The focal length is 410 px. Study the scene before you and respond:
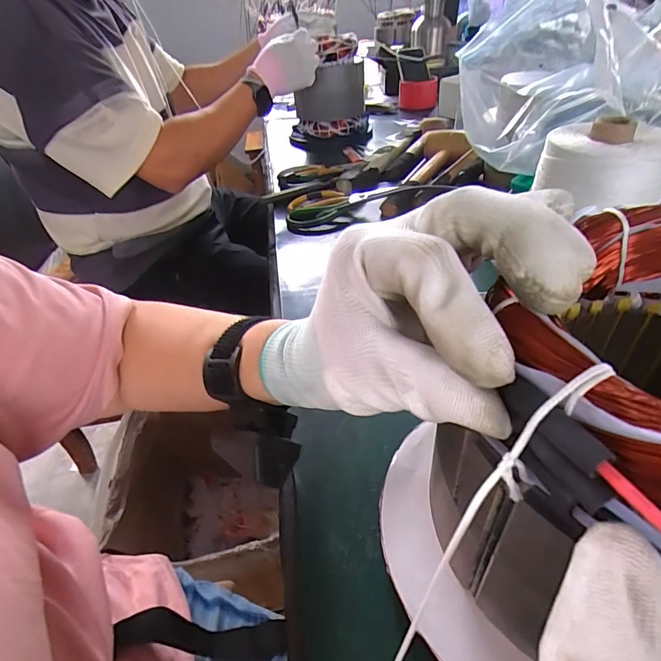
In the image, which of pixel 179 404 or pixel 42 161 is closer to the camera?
pixel 179 404

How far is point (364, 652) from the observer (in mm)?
226

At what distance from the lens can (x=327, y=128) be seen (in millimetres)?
906

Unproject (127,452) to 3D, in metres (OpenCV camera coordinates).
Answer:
(-0.353, 0.212, 0.714)

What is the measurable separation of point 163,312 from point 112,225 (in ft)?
1.879

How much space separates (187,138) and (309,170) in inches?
9.14

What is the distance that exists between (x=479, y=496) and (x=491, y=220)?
0.287 ft

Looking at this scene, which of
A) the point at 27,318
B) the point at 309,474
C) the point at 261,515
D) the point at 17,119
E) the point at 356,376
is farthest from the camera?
the point at 261,515

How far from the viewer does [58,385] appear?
272 millimetres

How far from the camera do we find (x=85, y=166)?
0.669 meters

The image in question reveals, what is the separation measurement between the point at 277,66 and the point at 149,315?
2.290 feet

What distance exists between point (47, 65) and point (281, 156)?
2.218ft

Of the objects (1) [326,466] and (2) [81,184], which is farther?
(2) [81,184]

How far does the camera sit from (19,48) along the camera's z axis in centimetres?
57.3

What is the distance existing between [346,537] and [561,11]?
56.3cm

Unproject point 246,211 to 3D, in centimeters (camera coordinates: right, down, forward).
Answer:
(-23.1, -32.7, 112.7)

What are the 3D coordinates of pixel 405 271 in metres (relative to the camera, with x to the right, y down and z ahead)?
(0.025, -0.020, 0.138)

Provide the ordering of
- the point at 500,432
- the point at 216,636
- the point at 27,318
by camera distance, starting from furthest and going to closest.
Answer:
the point at 216,636 → the point at 27,318 → the point at 500,432

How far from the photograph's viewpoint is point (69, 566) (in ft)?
1.027

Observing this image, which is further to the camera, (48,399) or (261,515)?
(261,515)

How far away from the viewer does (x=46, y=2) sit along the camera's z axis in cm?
57.2

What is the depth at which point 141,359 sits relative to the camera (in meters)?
0.306

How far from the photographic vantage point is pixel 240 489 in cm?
100.6
